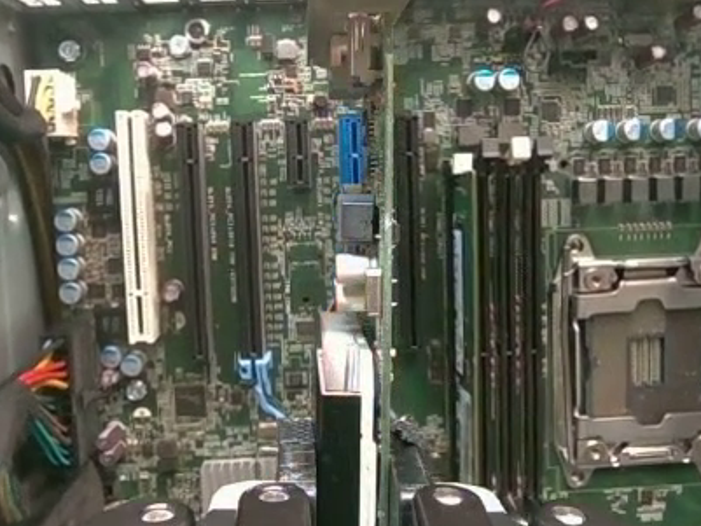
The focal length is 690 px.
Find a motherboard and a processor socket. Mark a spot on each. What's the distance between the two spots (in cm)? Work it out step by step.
Motherboard: at (607, 172), depth ≈ 26.9 cm
Processor socket: at (642, 325), depth ≈ 27.2 cm
Gap in the image plane ≈ 6.3 cm
Depth gap = 27.2 - 26.9 = 0.3 cm
Total distance = sqrt(gap in the image plane^2 + depth gap^2) = sqrt(6.3^2 + 0.3^2) = 6.3 cm
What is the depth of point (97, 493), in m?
0.243
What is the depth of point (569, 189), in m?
0.269
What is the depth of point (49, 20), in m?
0.258
